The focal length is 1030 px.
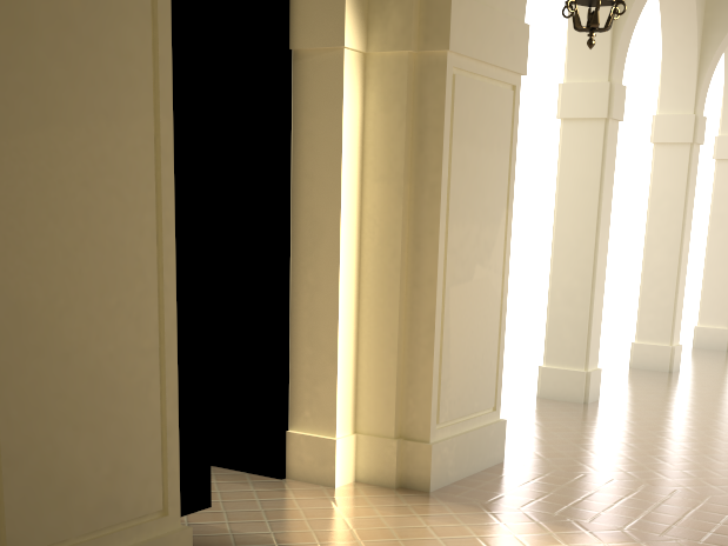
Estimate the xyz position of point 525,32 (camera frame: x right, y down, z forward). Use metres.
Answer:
(1.44, -2.08, 9.67)

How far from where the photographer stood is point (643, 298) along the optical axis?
1689 centimetres

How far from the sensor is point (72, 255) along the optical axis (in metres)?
5.44

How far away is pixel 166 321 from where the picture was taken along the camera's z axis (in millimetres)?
6018

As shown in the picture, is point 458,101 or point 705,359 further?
point 705,359

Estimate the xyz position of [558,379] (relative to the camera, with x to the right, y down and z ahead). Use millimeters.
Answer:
(2577, 1387, 13611)

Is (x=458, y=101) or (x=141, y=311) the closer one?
(x=141, y=311)

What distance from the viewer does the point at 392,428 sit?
8842mm

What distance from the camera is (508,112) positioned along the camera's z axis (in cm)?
959

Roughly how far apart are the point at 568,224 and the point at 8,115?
9.45 m

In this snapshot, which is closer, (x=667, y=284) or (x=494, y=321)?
(x=494, y=321)

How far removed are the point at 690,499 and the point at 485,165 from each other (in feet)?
11.2

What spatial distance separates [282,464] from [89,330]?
12.4ft

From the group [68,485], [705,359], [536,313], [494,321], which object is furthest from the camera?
[536,313]

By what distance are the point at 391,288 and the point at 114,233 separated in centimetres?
351

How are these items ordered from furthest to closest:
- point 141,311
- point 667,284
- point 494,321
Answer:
point 667,284, point 494,321, point 141,311

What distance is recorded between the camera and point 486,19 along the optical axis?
29.6 feet

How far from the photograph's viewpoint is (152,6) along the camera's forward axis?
5.92 metres

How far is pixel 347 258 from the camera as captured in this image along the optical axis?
881cm

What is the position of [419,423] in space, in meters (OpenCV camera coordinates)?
(0.47, 1.27, 8.81)

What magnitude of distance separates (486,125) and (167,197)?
397 centimetres

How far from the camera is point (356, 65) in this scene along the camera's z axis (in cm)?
879

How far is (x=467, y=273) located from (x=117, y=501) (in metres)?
4.30
